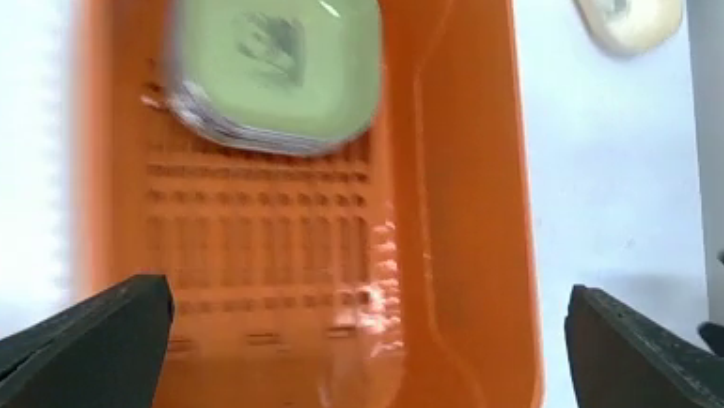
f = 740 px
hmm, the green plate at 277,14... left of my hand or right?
left
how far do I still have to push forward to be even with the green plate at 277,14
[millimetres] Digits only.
370
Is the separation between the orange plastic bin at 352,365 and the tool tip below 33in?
Yes.
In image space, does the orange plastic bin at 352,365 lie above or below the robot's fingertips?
Below.
